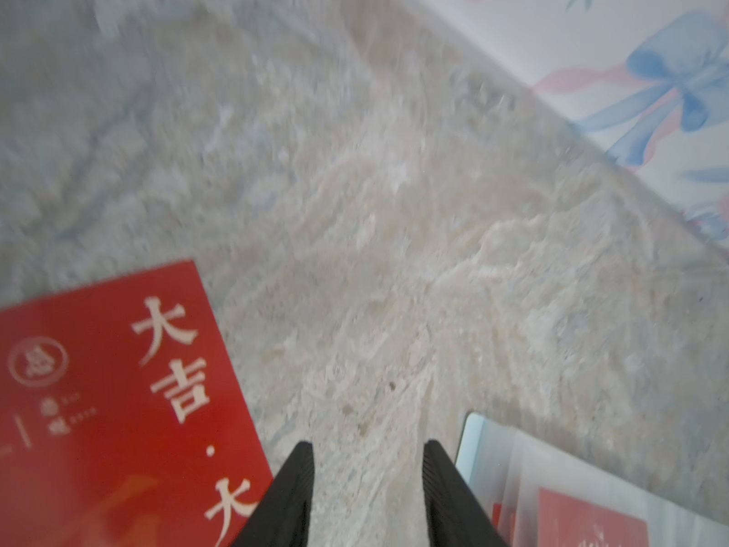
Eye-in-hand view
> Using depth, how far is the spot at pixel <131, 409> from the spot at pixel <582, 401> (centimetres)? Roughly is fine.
Somewhere around 30 cm.
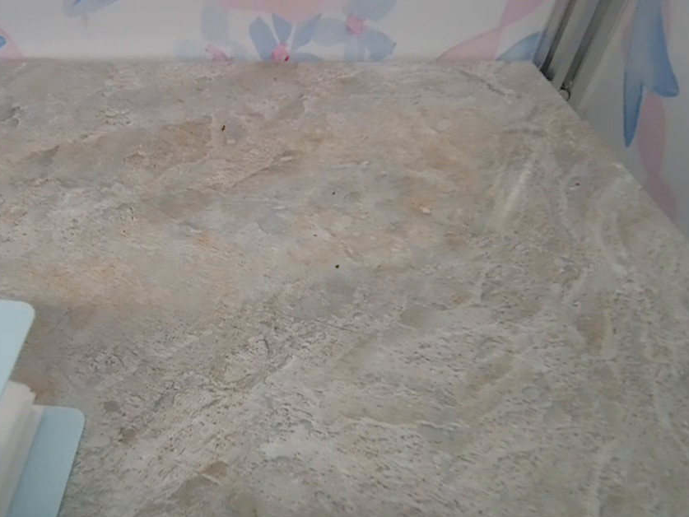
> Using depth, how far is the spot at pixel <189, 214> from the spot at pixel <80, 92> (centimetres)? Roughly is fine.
Somewhere around 14 cm.
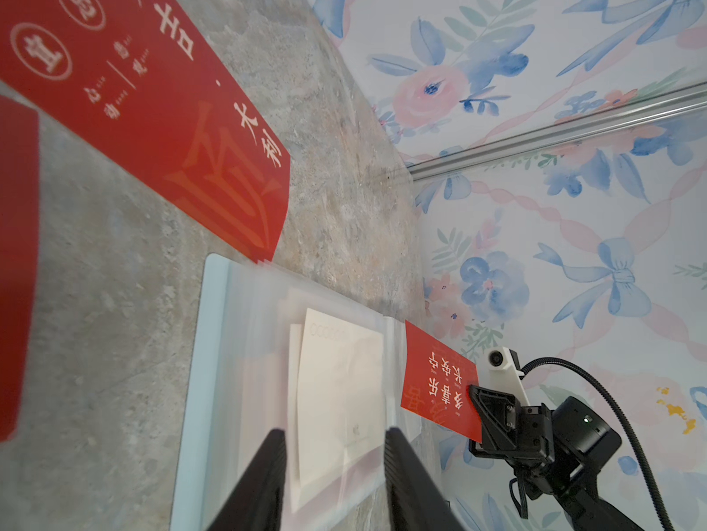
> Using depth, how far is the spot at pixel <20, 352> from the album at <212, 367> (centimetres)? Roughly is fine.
Somewhere around 7 cm.
